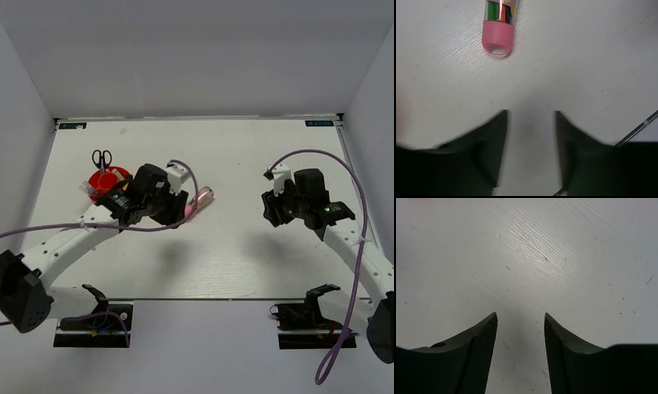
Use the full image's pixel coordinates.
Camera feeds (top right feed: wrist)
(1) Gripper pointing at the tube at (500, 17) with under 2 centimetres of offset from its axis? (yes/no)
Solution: no
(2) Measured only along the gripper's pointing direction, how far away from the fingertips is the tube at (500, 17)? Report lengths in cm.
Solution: 14 centimetres
